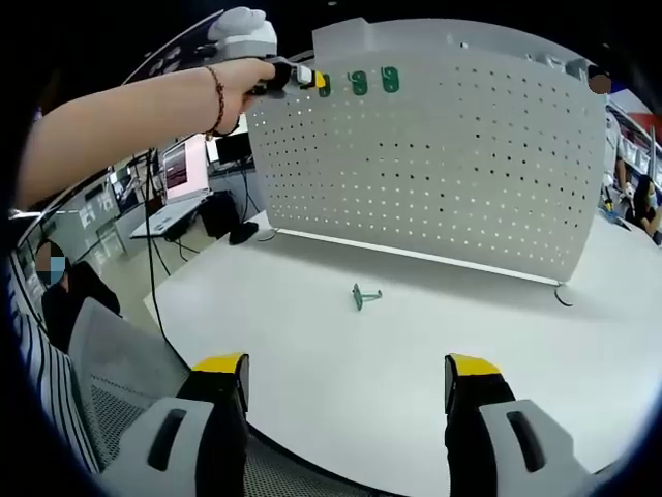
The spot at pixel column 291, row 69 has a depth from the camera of 17.9 centimeters.
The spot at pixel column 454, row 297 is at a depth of 30.3 centimeters.
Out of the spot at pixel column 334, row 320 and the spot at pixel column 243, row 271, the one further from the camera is the spot at pixel column 243, row 271.
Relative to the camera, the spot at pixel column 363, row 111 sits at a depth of 29.8 centimeters.
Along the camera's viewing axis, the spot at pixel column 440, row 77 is 21.1 centimeters out.
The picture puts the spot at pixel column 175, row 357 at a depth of 24.8 centimeters.
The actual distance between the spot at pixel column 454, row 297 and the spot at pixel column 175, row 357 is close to 46.1 centimeters.
